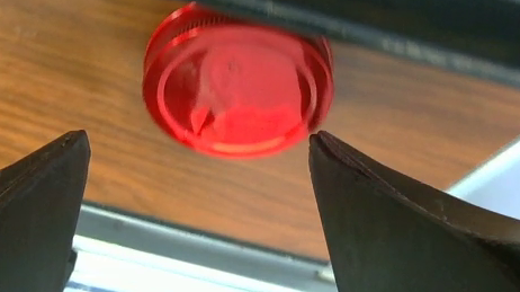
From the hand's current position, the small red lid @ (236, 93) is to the right.
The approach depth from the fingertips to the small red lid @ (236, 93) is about 0.4 inches.
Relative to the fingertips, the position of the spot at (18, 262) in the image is lower.
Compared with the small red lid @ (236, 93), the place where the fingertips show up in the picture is lower.
